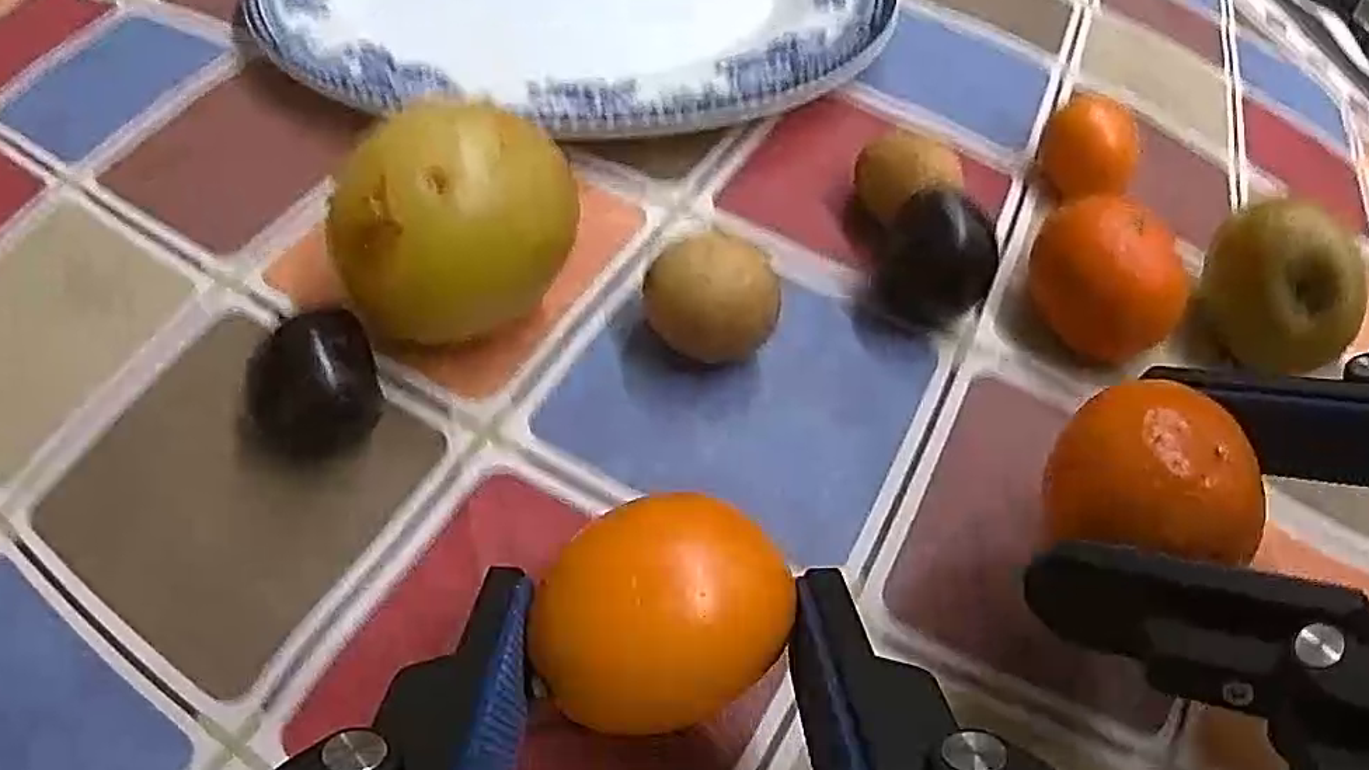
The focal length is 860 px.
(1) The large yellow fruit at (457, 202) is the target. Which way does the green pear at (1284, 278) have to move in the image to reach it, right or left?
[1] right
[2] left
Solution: 2
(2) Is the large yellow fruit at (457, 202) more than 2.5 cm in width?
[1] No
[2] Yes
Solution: 2
